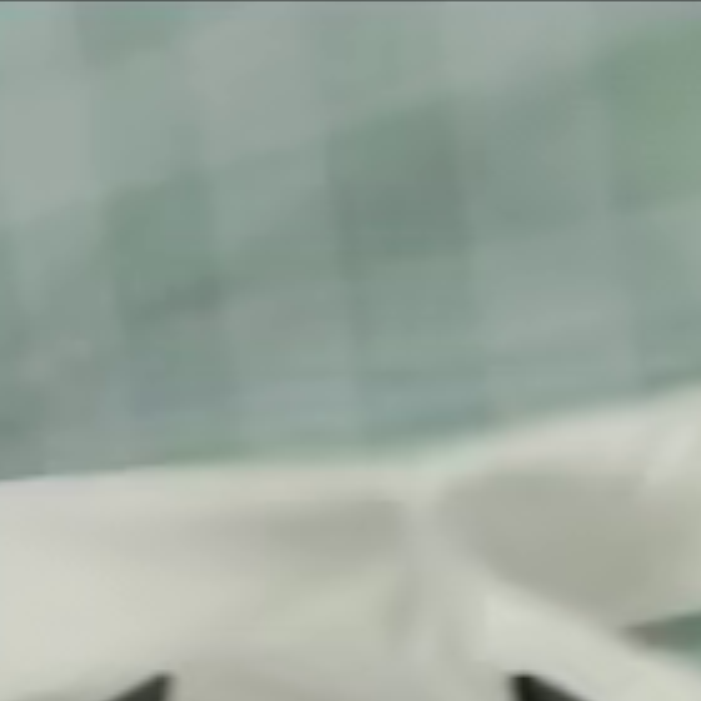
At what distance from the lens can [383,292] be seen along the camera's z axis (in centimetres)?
32.5

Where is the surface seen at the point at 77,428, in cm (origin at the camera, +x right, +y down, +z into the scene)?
(-9.0, 2.6, 37.7)

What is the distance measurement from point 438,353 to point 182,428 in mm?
89

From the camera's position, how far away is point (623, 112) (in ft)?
0.963

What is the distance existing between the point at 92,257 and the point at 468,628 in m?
0.166

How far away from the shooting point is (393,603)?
1.071 feet

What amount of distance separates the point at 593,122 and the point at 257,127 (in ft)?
0.321

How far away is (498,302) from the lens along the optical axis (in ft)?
1.015

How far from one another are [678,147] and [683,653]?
12.7cm

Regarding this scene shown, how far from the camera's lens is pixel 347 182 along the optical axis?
32.8 centimetres

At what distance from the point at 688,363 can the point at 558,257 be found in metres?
0.043

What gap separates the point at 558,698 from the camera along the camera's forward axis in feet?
0.583

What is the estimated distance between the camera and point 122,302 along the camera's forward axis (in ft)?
1.200

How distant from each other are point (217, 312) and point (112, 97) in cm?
7.5

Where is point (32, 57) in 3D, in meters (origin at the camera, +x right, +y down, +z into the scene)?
(-0.101, -0.092, 0.377)

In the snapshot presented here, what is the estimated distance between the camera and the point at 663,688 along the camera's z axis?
295 mm

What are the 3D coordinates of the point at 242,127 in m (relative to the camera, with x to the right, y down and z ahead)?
(-0.031, -0.064, 0.342)

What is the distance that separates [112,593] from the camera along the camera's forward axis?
371mm
